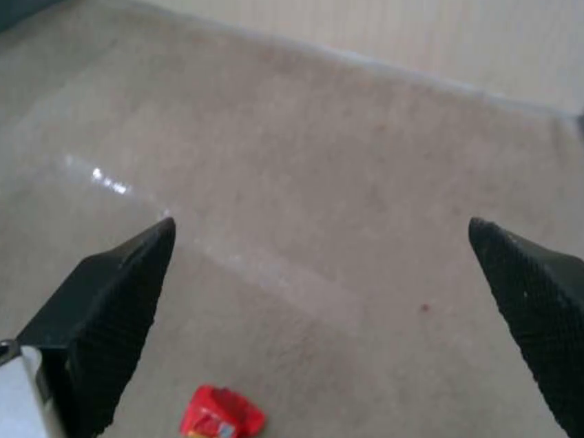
**Question:** How far off is the surface at (389, 382) from whoever took this picture? [millimetres]
**Answer:** 327

**Question:** The surface at (477, 124) to the surface at (18, 21), how far? [millimetres]
**Answer:** 999

**Question:** If I drew a straight line from the surface at (389, 382) to the surface at (502, 47), how long would it be? [millimetres]
**Answer:** 529

**Question:** What's the depth to the surface at (18, 21)? [millimetres]
**Answer:** 778

**Question:** What's the distance from my viewpoint to the surface at (195, 147)? [millimetres]
**Answer:** 527

**Question:** Where along the depth axis is the surface at (347, 10), counting from the camera? [millimetres]
**Answer:** 676

**Question:** Calculate the distance from the surface at (347, 10) to the surface at (341, 425). [millimetres]
**Answer:** 591

